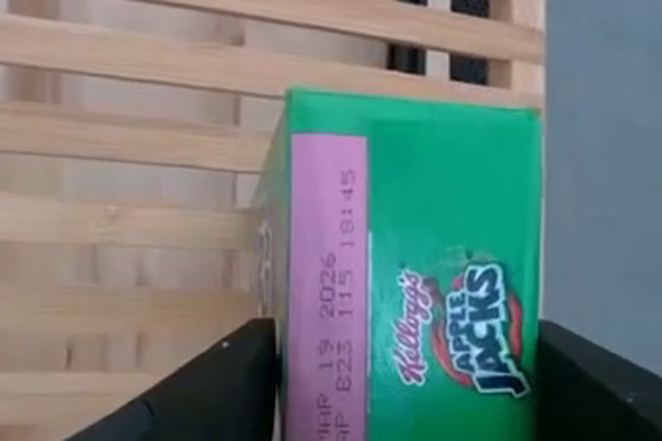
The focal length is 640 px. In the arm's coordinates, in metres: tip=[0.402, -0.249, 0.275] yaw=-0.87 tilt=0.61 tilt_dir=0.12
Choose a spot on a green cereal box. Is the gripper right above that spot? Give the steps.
Green cereal box: pixel (406, 325)
Spot straight below the gripper: (404, 348)
Offset right in the image ≈ -0.007 m
Offset up in the image ≈ 0.004 m
Image right, in the arm's axes = (cos(yaw), sin(yaw)) = (cos(-0.87), sin(-0.87)) = (0.645, -0.764)
Image up, in the arm's axes = (-sin(yaw), cos(yaw)) = (0.764, 0.645)
Move = offset right × image right + offset up × image up = -0.007 × (0.645, -0.764) + 0.004 × (0.764, 0.645) = (-0.001, 0.008) m
Goal = tip + move = (0.402, -0.249) + (-0.001, 0.008) = (0.401, -0.241) m
Length of the move = √((-0.001)² + 0.008²) = 0.008 m
Lined up (within 0.02 m)? 0.008 < 0.02, so yes
